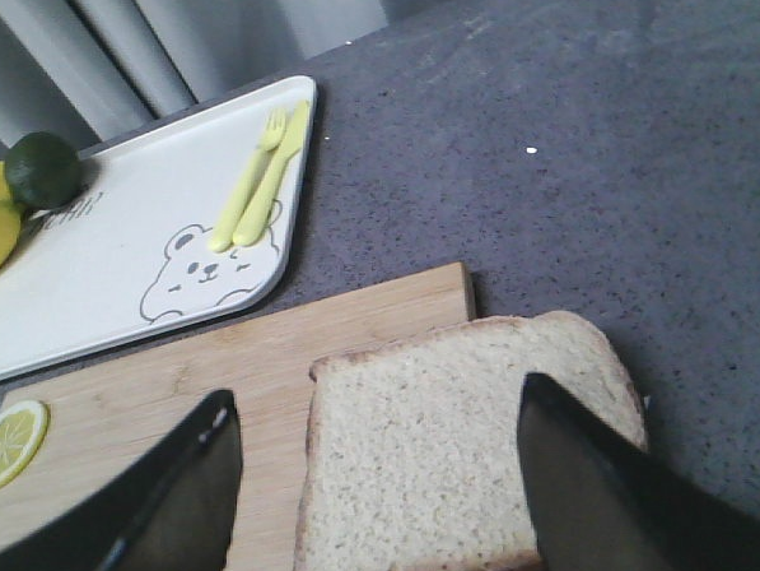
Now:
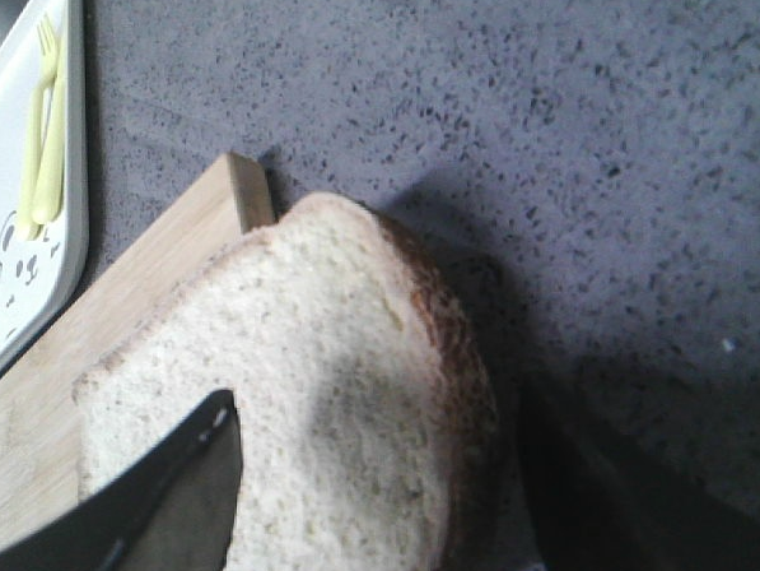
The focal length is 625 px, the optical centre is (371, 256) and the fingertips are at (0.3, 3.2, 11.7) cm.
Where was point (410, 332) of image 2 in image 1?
[622, 402]
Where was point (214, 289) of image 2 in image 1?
[467, 339]
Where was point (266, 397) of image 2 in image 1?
[503, 410]
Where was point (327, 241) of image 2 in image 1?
[567, 339]
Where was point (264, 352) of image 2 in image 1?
[506, 385]
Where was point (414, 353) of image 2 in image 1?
[623, 413]
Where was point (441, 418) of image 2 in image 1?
[638, 449]
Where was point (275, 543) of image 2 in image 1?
[500, 491]
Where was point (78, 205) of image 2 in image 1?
[287, 246]
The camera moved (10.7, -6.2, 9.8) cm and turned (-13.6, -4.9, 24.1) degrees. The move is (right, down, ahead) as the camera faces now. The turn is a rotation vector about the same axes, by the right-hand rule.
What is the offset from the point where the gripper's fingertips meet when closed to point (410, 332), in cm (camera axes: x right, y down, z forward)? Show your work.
Match in image 1: (622, 402)
Lens distortion: small
With the camera's turn undone = (622, 402) rotated by (13.6, 4.9, -24.1) degrees = (692, 128)
Parallax in x = 692 - 410 = 282 px
Pixels from centre = 692 - 371 = 321 px
Depth = (focal length × move right - pixels from centre × move ahead) / parallax = (625 × 10.7 - 321 × 9.8) / 282 = (6687.5 - 3145.8) / 282 = 3541.7 / 282 = 12.6 cm
Right of the camera = (x - centre x) × depth / focal length = (410 - 371) × 12.6 / 625 = 0.8 cm
Down from the camera = (y - centre y) × depth / focal length = (332 - 256) × 12.6 / 625 = 1.5 cm
From the fingertips = (right, down, depth) - fingertips = (0.8, 1.5, 12.6) - (0.3, 3.2, 11.7) = (0.5, -1.7, 0.9) cm
Between the fingers? maybe
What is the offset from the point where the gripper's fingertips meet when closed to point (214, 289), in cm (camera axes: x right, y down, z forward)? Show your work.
Match in image 1: (467, 339)
Lens distortion: small
With the camera's turn undone = (467, 339) rotated by (13.6, 4.9, -24.1) degrees = (517, 135)
Parallax in x = 517 - 214 = 303 px
Pixels from centre = 517 - 371 = 146 px
Depth = (focal length × move right - pixels from centre × move ahead) / parallax = (625 × 10.7 - 146 × 9.8) / 303 = (6687.5 - 1430.8) / 303 = 5256.7 / 303 = 17.3 cm
Right of the camera = (x - centre x) × depth / focal length = (214 - 371) × 17.3 / 625 = -4.3 cm
Down from the camera = (y - centre y) × depth / focal length = (289 - 256) × 17.3 / 625 = 0.9 cm
From the fingertips = (right, down, depth) - fingertips = (-4.3, 0.9, 17.3) - (0.3, 3.2, 11.7) = (-4.6, -2.3, 5.6) cm
Between the fingers? no
